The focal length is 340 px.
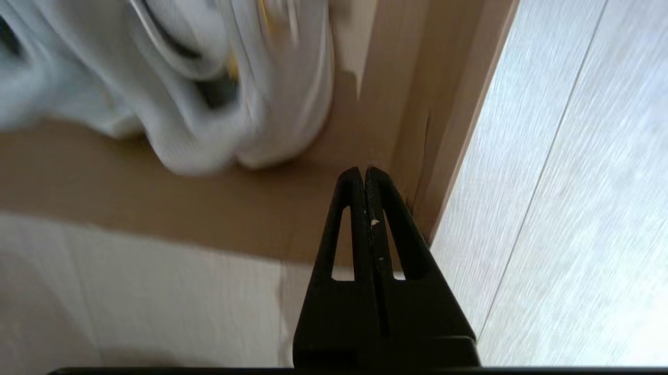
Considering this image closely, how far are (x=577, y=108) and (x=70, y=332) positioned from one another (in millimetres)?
555

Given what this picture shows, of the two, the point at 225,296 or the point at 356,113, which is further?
the point at 225,296

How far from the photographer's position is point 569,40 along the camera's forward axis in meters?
0.218

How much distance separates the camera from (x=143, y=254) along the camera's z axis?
0.324 m

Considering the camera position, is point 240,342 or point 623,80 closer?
point 623,80

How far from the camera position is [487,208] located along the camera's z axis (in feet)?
0.917

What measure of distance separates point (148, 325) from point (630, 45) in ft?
1.634

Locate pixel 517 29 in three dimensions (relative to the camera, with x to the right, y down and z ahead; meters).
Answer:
(0.119, -0.104, 0.216)

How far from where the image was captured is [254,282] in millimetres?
334

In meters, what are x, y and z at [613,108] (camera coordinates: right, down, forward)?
(0.198, -0.057, 0.236)

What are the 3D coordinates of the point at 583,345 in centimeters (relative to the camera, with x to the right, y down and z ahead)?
(26.3, 16.6, 35.2)

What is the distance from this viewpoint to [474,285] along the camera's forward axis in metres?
0.321

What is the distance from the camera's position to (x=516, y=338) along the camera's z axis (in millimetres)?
353

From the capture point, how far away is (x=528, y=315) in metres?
0.336

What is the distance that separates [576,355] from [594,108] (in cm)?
27.7

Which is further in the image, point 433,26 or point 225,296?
point 225,296

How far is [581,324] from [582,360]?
47 mm

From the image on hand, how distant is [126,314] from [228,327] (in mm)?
114

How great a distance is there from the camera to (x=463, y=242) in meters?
0.298

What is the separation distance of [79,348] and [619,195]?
0.585 metres

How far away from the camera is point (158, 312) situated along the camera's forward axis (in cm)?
36.3
